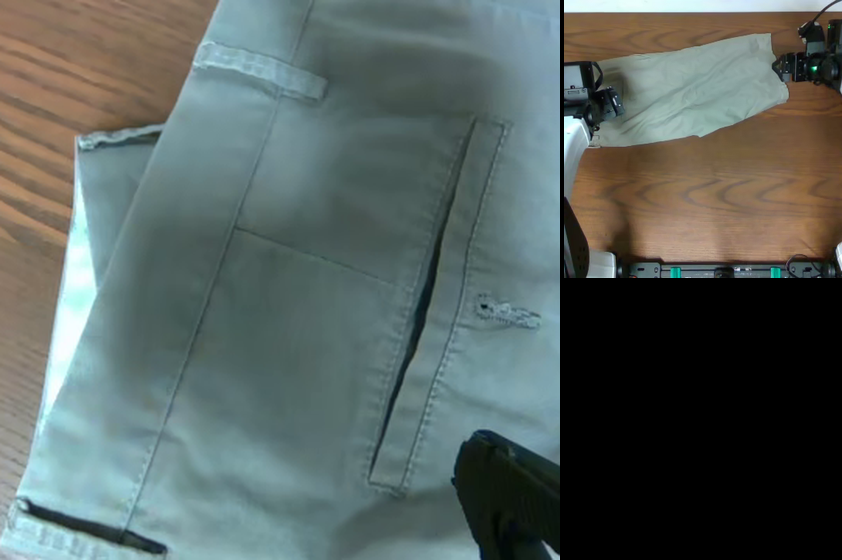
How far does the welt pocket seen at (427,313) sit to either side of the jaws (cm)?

right by 7.1

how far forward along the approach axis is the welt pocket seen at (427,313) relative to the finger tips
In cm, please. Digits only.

7.8

